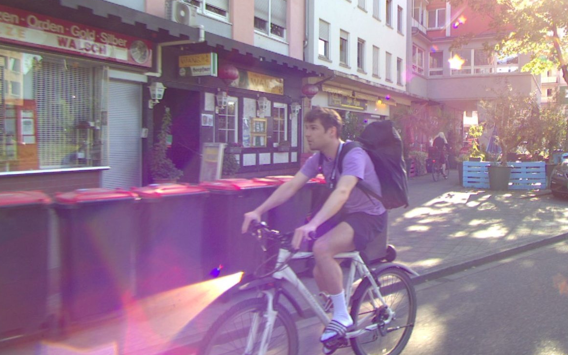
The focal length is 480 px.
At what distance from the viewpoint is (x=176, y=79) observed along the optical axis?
40.7 feet

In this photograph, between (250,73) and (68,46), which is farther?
(250,73)

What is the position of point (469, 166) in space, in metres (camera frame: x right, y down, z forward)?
(5.81, -0.33, 14.58)

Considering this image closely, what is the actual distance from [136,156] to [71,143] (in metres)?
1.50

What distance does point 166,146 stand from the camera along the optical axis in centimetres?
1175

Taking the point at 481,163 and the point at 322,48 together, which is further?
the point at 322,48

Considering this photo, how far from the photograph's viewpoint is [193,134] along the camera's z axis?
527 inches

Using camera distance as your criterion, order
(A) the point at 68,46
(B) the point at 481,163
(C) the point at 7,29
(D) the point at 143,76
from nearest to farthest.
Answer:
(C) the point at 7,29 → (A) the point at 68,46 → (D) the point at 143,76 → (B) the point at 481,163

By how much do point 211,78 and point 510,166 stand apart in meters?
8.89

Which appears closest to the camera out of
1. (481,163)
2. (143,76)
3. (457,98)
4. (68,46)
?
(68,46)

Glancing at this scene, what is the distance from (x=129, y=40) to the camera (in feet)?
35.8

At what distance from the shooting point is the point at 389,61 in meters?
26.0

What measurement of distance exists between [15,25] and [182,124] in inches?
205

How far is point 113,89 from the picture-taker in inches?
436

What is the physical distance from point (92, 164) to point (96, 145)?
40 centimetres

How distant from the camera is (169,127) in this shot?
540 inches

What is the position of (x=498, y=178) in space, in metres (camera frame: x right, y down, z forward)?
(6.26, 0.05, 13.54)

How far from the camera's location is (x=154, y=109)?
520 inches

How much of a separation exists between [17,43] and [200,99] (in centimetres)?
487

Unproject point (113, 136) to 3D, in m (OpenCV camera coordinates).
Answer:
(-3.74, -0.90, 11.14)

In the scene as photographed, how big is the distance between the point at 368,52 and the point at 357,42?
4.39 ft

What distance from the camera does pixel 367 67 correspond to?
23.2 metres

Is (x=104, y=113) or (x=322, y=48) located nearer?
(x=104, y=113)
